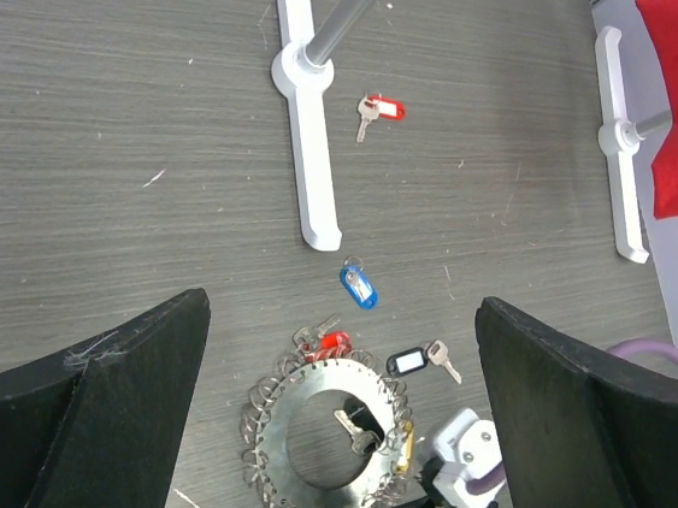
- What's the depth to the red-tagged key near (326, 342)? Roughly is fine.
- 0.44 metres
